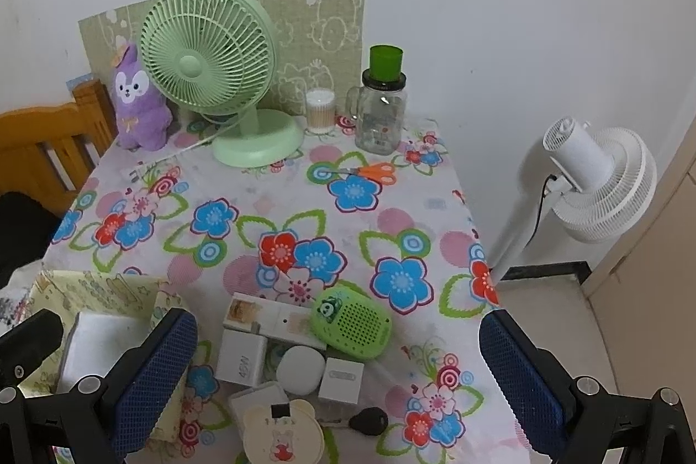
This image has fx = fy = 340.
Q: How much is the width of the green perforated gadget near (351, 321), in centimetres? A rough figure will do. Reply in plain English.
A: Edge to edge, the green perforated gadget near (351, 321) spans 9 centimetres.
